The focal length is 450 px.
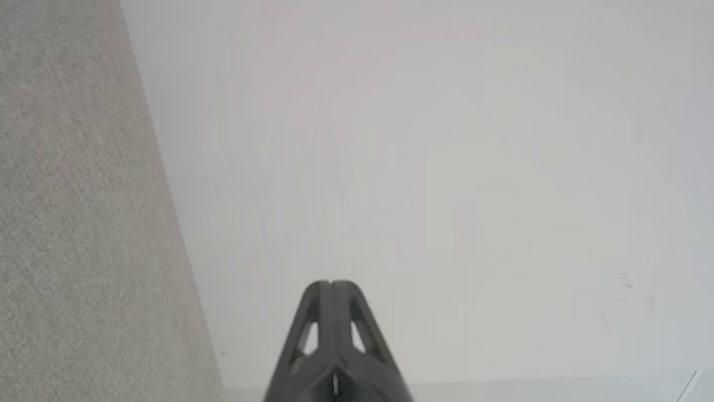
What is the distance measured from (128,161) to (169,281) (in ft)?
0.38

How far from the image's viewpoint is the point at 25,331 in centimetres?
19.2

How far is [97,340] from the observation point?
0.827ft

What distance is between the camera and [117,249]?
0.28 m

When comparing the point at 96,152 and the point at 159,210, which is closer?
the point at 96,152

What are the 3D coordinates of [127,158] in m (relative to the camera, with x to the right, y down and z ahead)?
(-0.164, -0.031, 0.312)

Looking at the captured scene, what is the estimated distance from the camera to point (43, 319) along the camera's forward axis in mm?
205

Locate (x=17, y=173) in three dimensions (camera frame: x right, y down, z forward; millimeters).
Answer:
(-156, -13, 197)

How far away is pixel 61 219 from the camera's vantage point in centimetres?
22.6

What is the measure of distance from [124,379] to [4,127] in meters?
0.18

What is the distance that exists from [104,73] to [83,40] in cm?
2.6

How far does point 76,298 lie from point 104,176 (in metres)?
0.08

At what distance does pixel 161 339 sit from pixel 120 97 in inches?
7.35

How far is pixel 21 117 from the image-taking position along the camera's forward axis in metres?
0.20

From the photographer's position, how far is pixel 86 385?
23.8cm

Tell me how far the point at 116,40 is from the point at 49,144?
0.13 m

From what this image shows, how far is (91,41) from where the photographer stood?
279mm

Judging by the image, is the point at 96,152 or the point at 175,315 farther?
the point at 175,315

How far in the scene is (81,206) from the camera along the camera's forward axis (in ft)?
0.81

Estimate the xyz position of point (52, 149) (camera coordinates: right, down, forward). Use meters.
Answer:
(-0.159, -0.027, 0.225)
